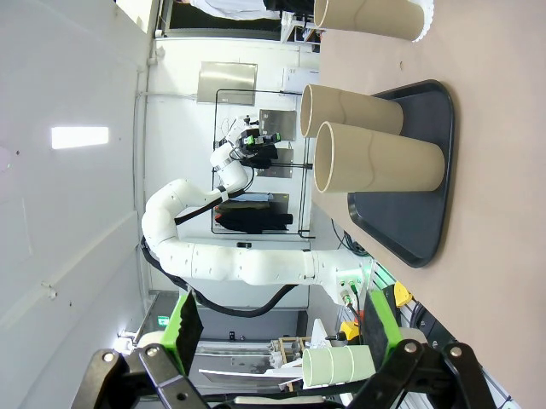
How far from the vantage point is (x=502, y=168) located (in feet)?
0.834

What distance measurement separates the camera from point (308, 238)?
450.6 cm

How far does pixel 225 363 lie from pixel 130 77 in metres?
3.771

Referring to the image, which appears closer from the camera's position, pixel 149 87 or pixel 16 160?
pixel 16 160

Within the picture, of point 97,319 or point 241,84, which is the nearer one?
point 97,319

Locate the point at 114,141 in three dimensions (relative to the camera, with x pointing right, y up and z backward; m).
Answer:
(-1.951, 0.853, -3.296)

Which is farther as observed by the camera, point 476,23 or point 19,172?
point 19,172

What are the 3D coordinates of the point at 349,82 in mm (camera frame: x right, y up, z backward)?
(178, 322, -708)

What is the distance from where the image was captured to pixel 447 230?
350mm

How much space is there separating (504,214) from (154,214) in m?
0.911

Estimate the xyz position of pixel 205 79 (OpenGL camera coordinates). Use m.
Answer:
(-1.050, 1.923, -4.131)

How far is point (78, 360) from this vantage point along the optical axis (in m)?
2.219

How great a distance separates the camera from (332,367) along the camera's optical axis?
0.586 meters

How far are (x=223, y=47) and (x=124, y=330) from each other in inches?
166.21

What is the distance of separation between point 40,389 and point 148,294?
282.3 centimetres

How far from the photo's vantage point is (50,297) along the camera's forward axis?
192.5 cm

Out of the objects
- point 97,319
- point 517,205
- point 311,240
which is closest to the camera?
point 517,205

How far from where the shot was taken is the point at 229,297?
456.2 centimetres

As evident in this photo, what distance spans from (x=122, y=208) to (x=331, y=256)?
11.457ft

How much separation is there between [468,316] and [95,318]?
11.092 feet

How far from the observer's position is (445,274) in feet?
1.139

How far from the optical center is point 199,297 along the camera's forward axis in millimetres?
904

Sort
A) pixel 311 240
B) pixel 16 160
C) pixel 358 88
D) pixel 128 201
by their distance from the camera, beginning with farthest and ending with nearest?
pixel 311 240
pixel 128 201
pixel 16 160
pixel 358 88
